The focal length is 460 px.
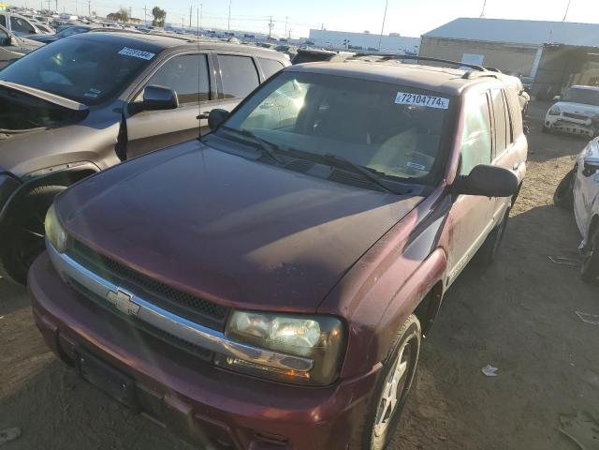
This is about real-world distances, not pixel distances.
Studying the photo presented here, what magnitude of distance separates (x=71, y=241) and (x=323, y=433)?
1.43 metres

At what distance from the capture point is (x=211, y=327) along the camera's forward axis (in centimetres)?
174

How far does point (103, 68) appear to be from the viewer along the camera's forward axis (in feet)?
13.5

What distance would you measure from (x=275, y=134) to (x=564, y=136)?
1515 centimetres

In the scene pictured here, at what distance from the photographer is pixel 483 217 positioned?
11.5 ft

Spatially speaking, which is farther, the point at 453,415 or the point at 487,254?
the point at 487,254

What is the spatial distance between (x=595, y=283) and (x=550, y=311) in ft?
3.33

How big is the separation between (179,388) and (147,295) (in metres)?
0.40

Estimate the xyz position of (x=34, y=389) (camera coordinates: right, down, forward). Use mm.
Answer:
(-1487, 921, 2564)

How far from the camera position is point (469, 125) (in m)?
2.95

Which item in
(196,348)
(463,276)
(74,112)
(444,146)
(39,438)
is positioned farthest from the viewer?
(463,276)

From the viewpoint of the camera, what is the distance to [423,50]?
3897cm

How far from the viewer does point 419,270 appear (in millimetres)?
2152

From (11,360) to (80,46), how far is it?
3039 millimetres

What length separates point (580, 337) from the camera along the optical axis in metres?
3.79

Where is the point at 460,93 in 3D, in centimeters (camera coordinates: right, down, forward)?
(103, -84, 291)

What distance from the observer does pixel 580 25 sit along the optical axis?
3659 centimetres

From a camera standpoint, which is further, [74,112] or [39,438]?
[74,112]

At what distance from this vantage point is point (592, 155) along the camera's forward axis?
20.6ft

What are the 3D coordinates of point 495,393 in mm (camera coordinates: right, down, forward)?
(1275, 1092, 2975)

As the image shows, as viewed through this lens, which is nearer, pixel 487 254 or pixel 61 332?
pixel 61 332

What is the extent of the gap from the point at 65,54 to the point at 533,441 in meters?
4.89

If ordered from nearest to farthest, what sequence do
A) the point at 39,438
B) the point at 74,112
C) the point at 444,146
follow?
the point at 39,438, the point at 444,146, the point at 74,112
